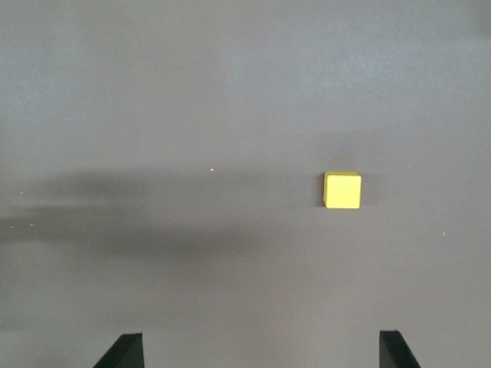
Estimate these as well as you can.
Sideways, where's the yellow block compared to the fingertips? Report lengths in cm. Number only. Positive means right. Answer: 9.5
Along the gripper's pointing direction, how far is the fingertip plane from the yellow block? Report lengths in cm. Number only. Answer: 43.4
